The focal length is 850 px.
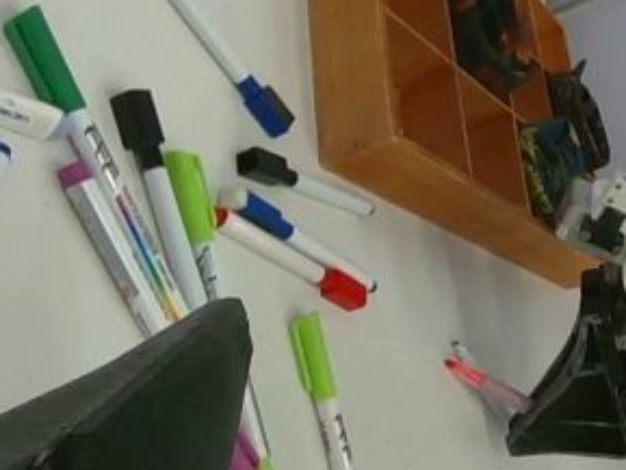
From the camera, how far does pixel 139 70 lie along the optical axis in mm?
380

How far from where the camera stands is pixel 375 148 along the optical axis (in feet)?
1.48

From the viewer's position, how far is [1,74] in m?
0.32

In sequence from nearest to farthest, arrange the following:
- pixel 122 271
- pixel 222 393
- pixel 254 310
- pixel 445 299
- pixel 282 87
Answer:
pixel 222 393
pixel 122 271
pixel 254 310
pixel 282 87
pixel 445 299

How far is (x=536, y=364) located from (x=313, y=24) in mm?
301

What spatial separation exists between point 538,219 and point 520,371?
11.1 centimetres

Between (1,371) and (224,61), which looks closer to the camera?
(1,371)

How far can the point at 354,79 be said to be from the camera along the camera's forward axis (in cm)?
46.9

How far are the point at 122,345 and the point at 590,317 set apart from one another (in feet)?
0.82

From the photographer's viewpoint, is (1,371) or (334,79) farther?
(334,79)

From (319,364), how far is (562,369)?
174 millimetres

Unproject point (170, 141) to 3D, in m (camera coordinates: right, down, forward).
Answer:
(-0.060, -0.041, 0.381)

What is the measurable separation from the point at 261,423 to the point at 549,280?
1.293ft

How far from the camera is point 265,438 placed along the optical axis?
0.36m

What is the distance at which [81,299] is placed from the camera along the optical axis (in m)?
0.32

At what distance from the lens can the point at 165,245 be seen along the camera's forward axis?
35.7 centimetres

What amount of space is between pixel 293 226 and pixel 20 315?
147mm

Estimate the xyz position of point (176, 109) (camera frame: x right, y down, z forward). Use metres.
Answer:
(-0.059, -0.056, 0.390)

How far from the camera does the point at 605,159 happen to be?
0.69 metres

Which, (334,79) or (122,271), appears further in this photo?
(334,79)

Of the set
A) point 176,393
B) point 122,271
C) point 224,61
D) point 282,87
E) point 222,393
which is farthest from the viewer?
point 282,87

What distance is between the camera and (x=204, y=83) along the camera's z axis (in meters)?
0.41

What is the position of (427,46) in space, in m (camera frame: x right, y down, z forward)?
(0.071, -0.117, 0.516)
